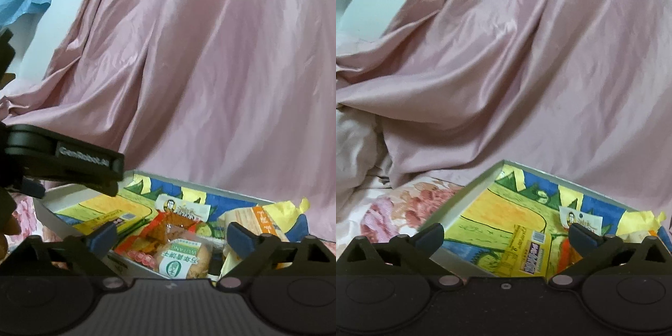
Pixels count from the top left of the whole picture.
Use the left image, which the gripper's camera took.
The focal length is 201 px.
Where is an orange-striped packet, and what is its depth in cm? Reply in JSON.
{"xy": [258, 220], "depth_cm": 18.0}
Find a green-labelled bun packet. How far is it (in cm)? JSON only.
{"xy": [183, 258], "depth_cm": 15.7}
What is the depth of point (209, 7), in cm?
38.6
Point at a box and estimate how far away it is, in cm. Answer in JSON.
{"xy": [66, 202], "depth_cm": 28.8}
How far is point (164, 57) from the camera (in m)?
0.378
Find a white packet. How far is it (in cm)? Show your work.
Location: (183, 207)
Opposite edges: (155, 201), (209, 214)
Span in the image = √((209 - 155)² + (214 - 201)²) = 56 px
Physical span ≈ 8.0 cm
Distance from the camera = focal length · physical span / span in the image = 201 · 8.0 / 56 = 28.7 cm
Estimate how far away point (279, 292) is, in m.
0.043
